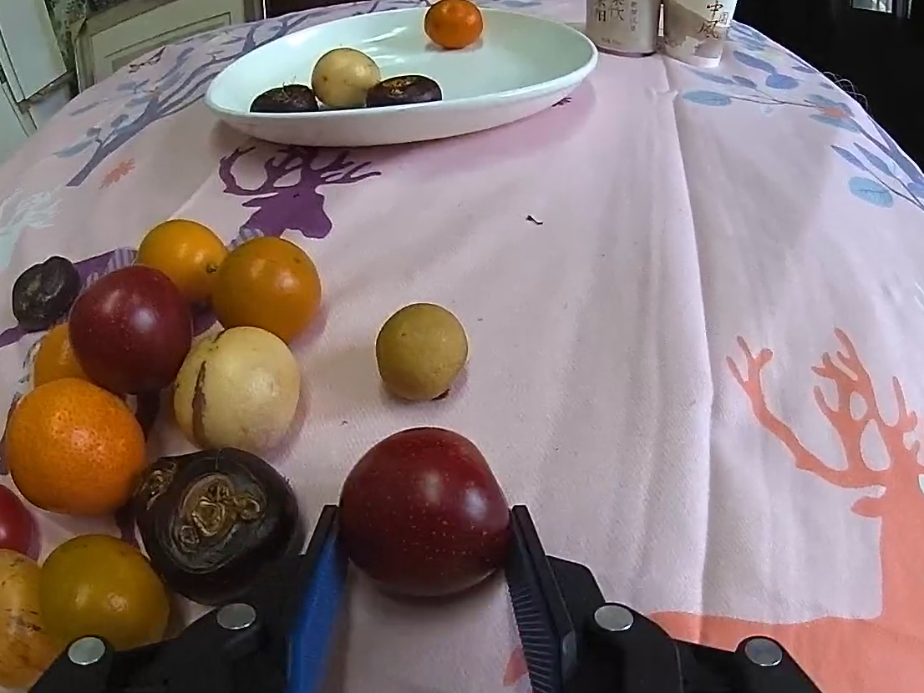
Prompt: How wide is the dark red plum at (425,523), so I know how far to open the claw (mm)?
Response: 37 millimeters

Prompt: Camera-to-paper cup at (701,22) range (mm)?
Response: 291 millimeters

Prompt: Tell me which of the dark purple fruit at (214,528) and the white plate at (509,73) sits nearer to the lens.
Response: The dark purple fruit

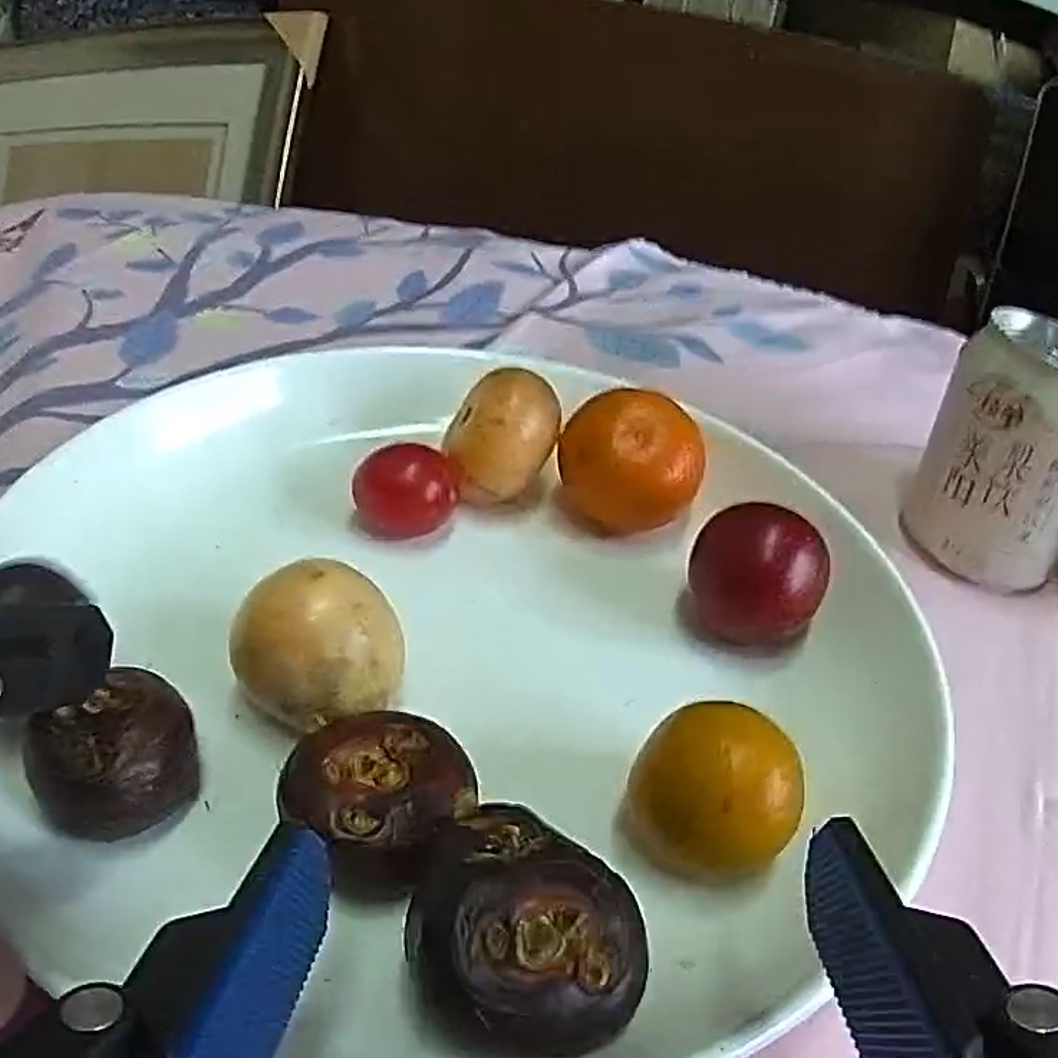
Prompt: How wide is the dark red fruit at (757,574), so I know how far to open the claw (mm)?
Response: 38 millimeters

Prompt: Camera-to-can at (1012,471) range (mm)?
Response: 270 millimeters

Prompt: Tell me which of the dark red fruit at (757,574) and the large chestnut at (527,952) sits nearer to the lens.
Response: The large chestnut

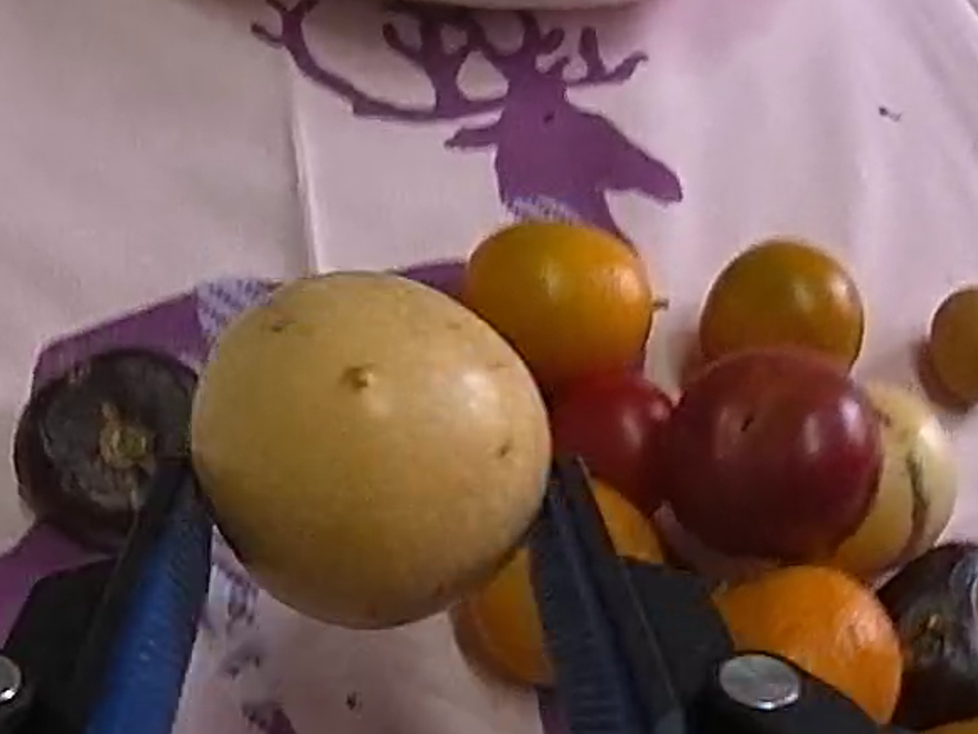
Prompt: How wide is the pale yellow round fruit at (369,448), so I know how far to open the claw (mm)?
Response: 37 millimeters

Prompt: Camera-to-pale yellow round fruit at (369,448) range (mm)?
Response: 98 millimeters

